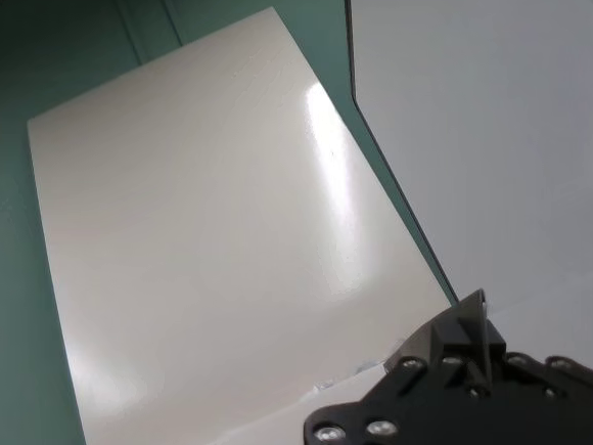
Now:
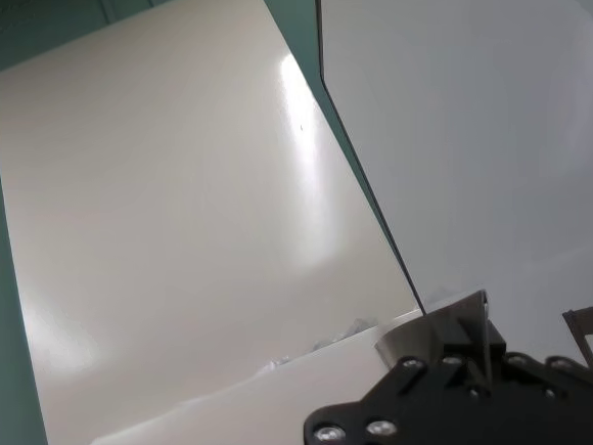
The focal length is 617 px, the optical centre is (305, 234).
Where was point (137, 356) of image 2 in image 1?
[180, 388]
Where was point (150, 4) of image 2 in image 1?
[180, 43]
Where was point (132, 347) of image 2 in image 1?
[174, 379]
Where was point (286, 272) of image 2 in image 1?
[324, 297]
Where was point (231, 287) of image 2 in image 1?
[270, 315]
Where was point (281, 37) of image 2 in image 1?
[308, 66]
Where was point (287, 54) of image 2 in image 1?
[314, 83]
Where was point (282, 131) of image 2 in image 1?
[313, 158]
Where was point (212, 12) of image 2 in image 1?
[238, 48]
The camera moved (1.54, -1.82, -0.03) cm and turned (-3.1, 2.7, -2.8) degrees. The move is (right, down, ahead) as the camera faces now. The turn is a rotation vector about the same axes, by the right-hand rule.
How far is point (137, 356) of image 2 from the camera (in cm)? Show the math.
In image 1: (180, 388)
Lens distortion: small
Without the rotation = (180, 388) rotated by (3.1, -2.7, 2.8) degrees = (144, 348)
Shift in y = 348 - 356 = -8 px, too small to triangulate
Depth ≈ 130.6 cm
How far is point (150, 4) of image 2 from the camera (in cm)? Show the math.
In image 1: (180, 43)
Lens distortion: small
Without the rotation = (180, 43) rotated by (3.1, -2.7, 2.8) degrees = (157, -3)
Shift in x = 157 - 150 = 7 px, too small to triangulate
Depth ≈ 174.2 cm
